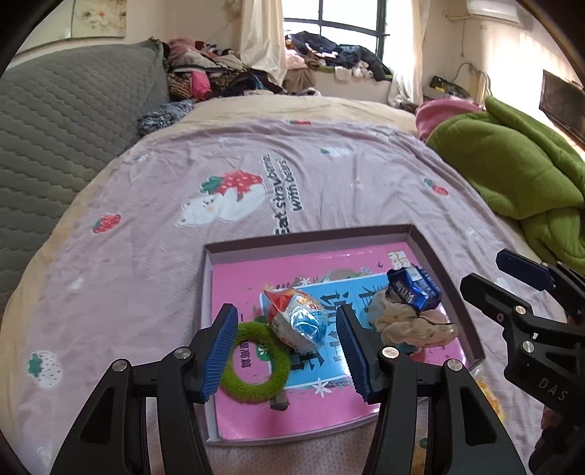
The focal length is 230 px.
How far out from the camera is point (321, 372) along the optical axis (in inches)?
7.77

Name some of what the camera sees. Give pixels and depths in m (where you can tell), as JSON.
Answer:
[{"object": "grey quilted headboard", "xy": [65, 120]}, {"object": "bunched green blanket", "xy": [511, 168]}, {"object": "blue packet", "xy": [414, 288], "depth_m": 0.219}, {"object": "shallow box", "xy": [311, 234], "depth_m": 0.289}, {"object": "green fuzzy ring", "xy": [256, 368]}, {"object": "red-and-blue snack packet", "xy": [300, 321], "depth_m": 0.183}]

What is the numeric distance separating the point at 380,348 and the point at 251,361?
16.3 centimetres

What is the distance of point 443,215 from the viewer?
36.6cm

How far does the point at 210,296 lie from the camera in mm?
248

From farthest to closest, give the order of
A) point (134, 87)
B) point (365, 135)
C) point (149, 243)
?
1. point (134, 87)
2. point (365, 135)
3. point (149, 243)

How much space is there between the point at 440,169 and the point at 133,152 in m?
0.91

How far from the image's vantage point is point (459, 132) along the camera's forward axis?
0.46 metres

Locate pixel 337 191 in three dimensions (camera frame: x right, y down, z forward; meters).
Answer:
(0.088, -0.108, 0.398)

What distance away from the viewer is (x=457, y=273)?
278 millimetres

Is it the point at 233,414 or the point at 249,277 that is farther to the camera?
the point at 249,277

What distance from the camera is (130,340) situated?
0.20m

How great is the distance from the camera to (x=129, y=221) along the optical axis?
0.33 metres

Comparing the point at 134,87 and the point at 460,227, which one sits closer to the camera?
the point at 460,227

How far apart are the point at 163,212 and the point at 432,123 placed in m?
0.80

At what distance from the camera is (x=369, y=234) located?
0.995ft

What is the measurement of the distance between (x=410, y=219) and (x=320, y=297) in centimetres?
23.3

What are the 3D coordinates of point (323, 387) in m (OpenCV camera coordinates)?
(0.033, 0.132, 0.187)
